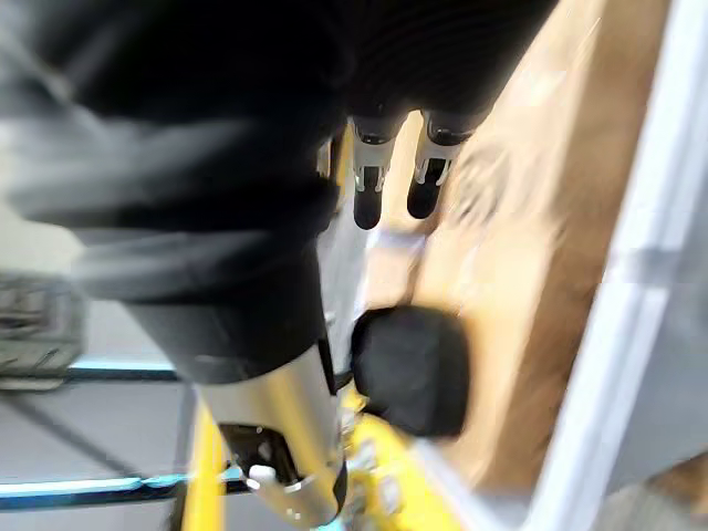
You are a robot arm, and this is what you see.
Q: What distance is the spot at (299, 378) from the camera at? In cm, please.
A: roughly 8.1 cm
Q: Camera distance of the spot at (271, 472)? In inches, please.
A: roughly 3.7 in
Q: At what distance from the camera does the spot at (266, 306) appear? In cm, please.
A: roughly 6.4 cm
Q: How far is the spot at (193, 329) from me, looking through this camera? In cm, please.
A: roughly 6.3 cm
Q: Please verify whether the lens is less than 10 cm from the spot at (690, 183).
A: no
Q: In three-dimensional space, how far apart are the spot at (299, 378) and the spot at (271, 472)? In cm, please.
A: roughly 3.3 cm
